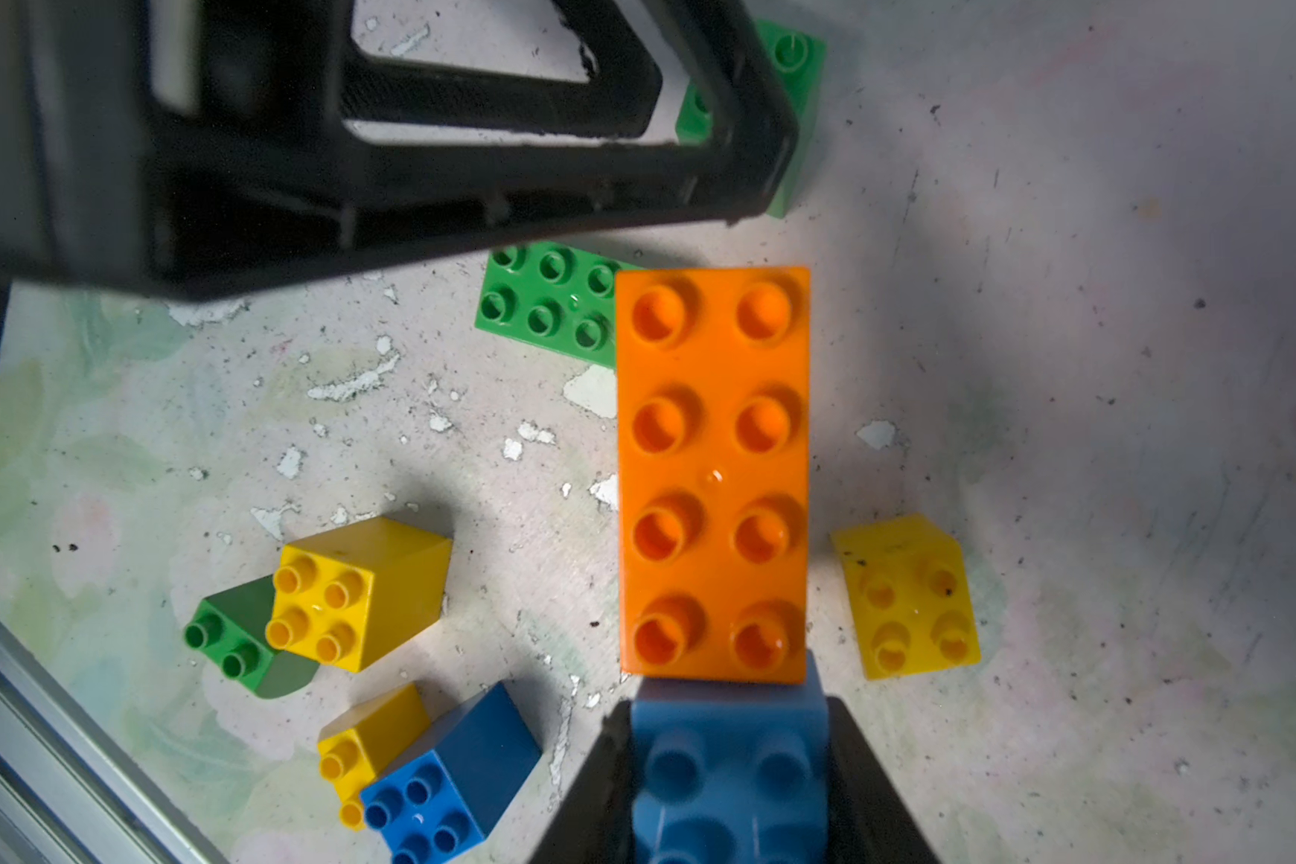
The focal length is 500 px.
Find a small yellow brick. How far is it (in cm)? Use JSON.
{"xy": [905, 574], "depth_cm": 13.8}
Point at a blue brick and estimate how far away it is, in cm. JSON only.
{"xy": [438, 800], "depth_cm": 15.7}
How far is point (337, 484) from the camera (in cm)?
19.7
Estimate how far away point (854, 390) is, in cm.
17.5
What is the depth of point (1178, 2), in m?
0.16
